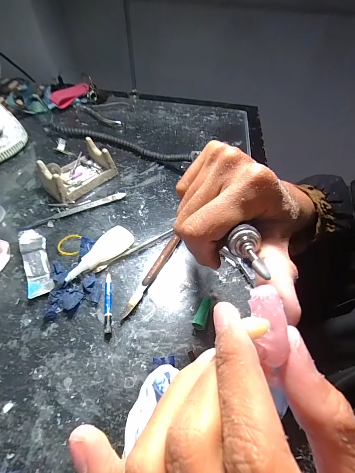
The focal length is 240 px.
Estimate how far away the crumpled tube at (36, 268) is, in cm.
27.6
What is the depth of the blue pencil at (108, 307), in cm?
25.2
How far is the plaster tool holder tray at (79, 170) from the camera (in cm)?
35.3
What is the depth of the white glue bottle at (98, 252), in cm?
28.3
